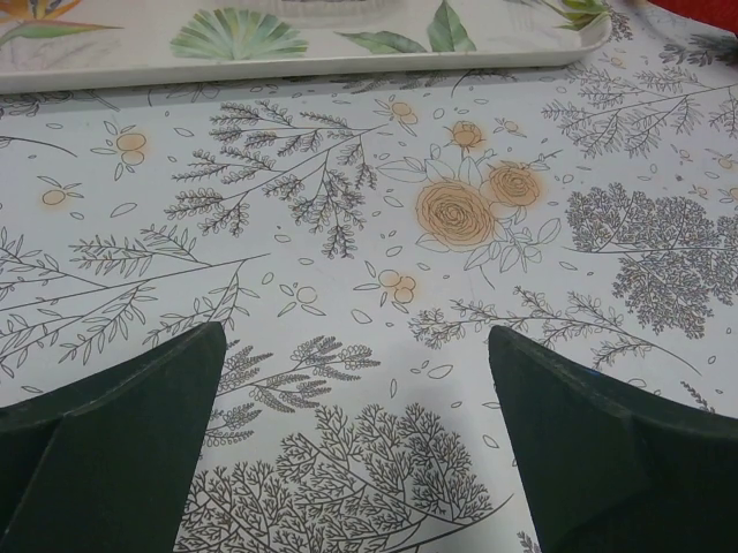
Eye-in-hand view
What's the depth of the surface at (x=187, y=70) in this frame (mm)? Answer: Approximately 224mm.
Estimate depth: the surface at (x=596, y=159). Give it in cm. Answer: Approximately 25.5cm.
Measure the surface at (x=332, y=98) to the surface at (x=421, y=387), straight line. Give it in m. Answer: Approximately 0.161m.
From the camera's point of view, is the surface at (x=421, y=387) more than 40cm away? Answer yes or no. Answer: No.
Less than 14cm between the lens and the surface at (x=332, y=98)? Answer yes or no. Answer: No.
